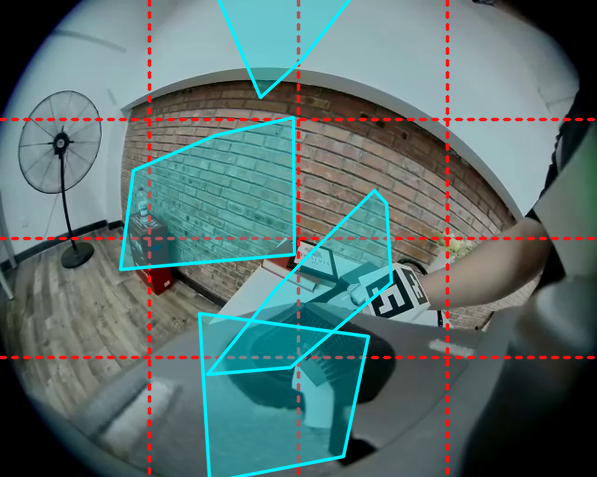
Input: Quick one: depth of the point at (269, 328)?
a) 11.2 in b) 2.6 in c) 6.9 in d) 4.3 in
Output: b
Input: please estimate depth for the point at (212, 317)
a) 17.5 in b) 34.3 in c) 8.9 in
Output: b
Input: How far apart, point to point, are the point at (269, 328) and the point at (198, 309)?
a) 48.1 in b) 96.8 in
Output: a
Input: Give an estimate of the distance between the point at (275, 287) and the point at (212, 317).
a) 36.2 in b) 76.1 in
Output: a
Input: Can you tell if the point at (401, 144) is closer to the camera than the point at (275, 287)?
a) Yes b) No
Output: b
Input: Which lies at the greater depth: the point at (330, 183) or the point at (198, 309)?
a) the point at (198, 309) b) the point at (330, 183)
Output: a
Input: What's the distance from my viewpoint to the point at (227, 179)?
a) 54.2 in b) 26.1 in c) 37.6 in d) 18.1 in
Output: b
